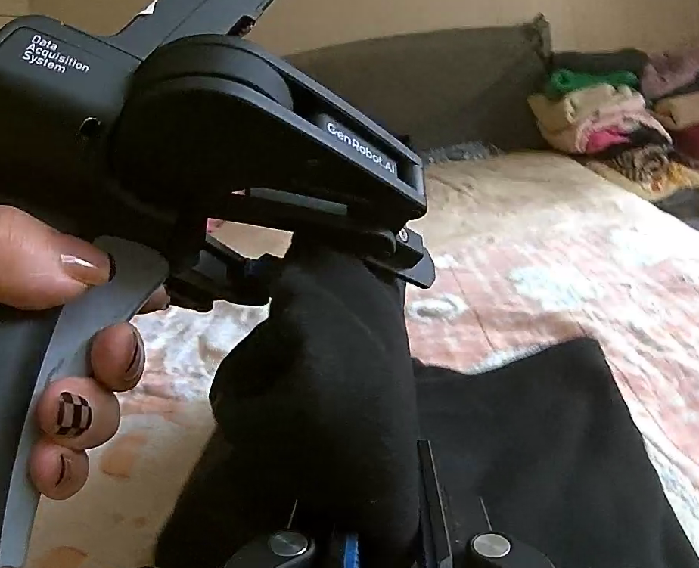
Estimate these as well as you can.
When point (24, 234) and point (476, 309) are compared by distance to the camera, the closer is point (24, 234).
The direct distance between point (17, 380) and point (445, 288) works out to 48.4 centimetres.
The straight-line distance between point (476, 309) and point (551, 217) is 42.2 centimetres.
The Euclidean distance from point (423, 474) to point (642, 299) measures 41.4 centimetres.
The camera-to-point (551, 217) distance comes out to 77.5 centimetres.
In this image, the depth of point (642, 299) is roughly 40.3 centimetres.
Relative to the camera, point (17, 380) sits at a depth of 8.3 centimetres.
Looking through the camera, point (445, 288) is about 53.0 centimetres away.
